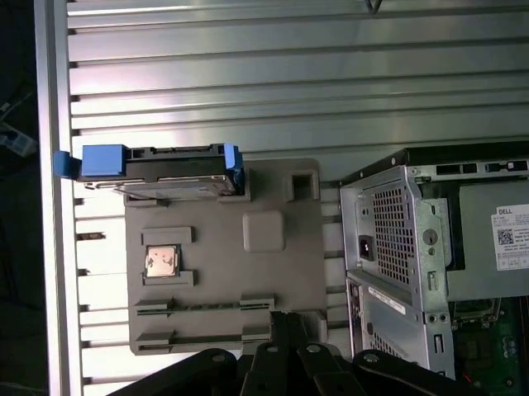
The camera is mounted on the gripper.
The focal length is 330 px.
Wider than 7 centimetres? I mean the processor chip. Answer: no
